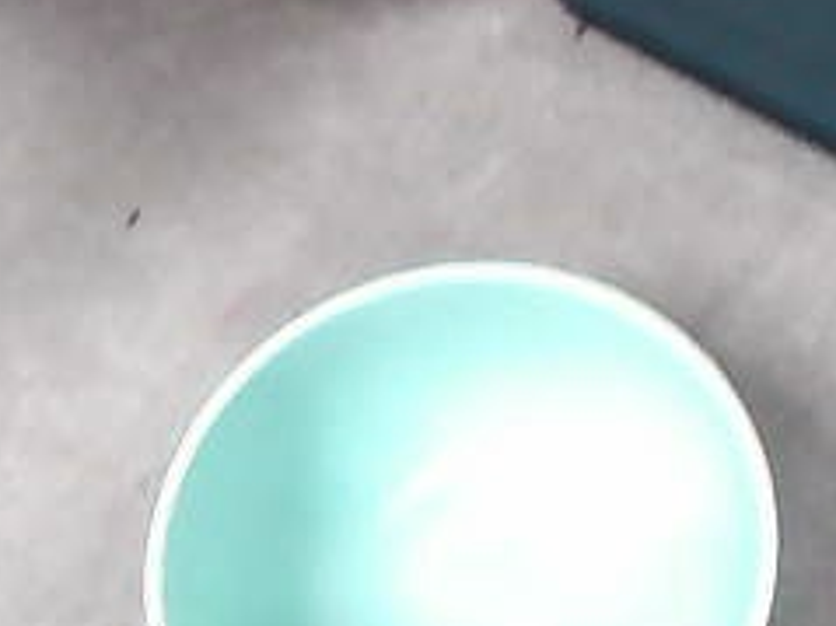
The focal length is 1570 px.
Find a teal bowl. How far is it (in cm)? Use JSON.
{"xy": [459, 547], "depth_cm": 35.7}
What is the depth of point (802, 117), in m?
0.357
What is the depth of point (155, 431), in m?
0.392
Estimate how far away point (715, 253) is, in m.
0.359
